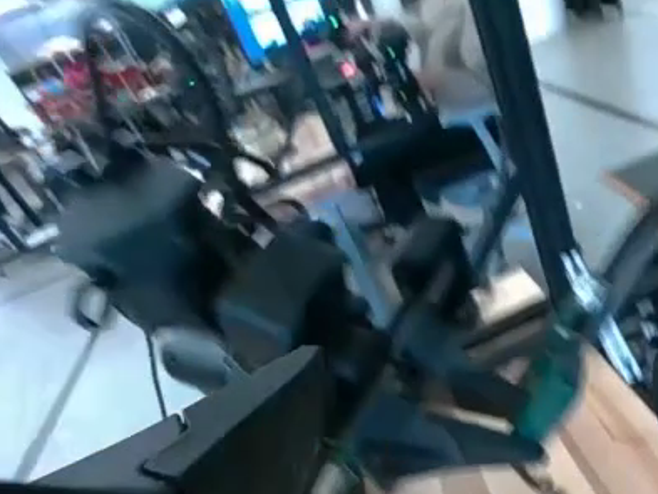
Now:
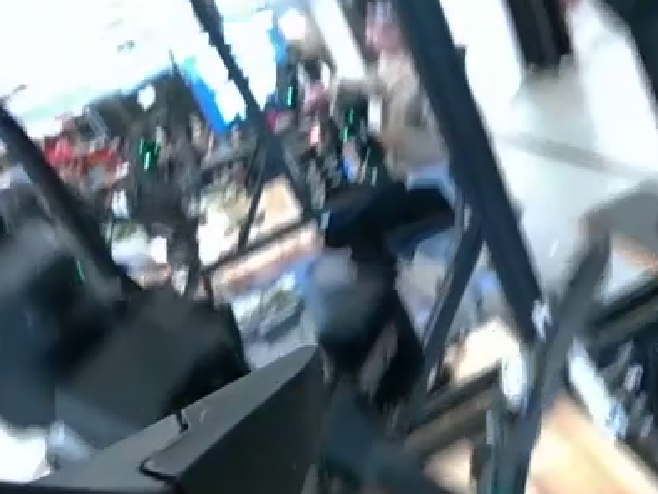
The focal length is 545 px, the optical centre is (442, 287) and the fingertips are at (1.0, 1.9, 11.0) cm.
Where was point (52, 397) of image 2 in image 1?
[203, 300]
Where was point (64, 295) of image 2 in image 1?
[196, 219]
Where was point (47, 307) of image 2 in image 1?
[188, 228]
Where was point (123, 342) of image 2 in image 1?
[259, 259]
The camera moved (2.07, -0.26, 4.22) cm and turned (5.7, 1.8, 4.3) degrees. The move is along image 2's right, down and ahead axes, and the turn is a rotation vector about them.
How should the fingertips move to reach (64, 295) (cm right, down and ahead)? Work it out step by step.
Same point in image 1: (196, 219)
Lens distortion: small
Without the rotation = (196, 219) rotated by (-5.7, -1.8, -4.3) degrees = (174, 292)
Parallax in x = 174 - 64 = 110 px
Pixels from centre = 174 - 442 = -268 px
Depth = (focal length · move right - pixels from centre · move ahead) / parallax = (545 · 2.07 - (-268) · 4.22) / 110 = (1128.15 - (-1130.96)) / 110 = 2259.11 / 110 = 20.5 cm
Right of the camera ≈ -14.4 cm
Down from the camera ≈ 0.3 cm
From the fingertips = (right, down, depth) - fingertips = (-14.4, 0.3, 20.5) - (1.0, 1.9, 11.0) = (-15.4, -1.6, 9.5) cm
Between the fingers? no
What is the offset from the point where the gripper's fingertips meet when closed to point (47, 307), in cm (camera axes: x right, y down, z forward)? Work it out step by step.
Same point in image 1: (188, 228)
Lens distortion: small
Without the rotation = (188, 228) rotated by (-5.7, -1.8, -4.3) degrees = (166, 302)
Parallax in x = 166 - 47 = 119 px
Pixels from centre = 166 - 442 = -276 px
Depth = (focal length · move right - pixels from centre · move ahead) / parallax = (545 · 2.07 - (-276) · 4.22) / 119 = (1128.15 - (-1164.72)) / 119 = 2292.87 / 119 = 19.3 cm
Right of the camera ≈ -14.2 cm
Down from the camera ≈ 0.7 cm
From the fingertips = (right, down, depth) - fingertips = (-14.2, 0.7, 19.3) - (1.0, 1.9, 11.0) = (-15.2, -1.2, 8.3) cm
Between the fingers? no
